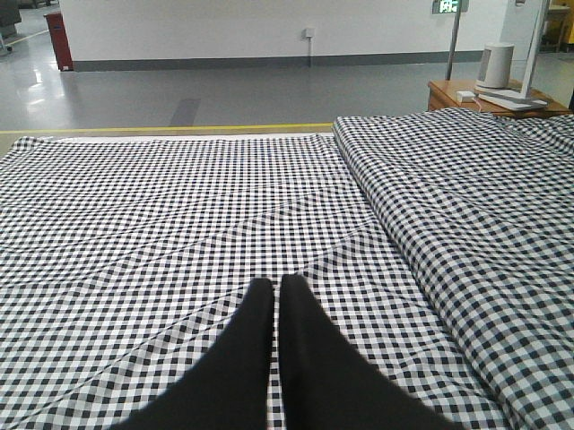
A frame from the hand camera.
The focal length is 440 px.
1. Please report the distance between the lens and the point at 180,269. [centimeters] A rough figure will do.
85 centimeters
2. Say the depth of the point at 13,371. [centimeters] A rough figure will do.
65 centimeters
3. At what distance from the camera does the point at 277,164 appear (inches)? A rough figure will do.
50 inches
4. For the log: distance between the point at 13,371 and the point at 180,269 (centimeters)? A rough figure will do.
31 centimeters
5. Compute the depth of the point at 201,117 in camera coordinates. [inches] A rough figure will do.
131 inches
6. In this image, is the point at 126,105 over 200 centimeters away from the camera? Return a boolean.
true
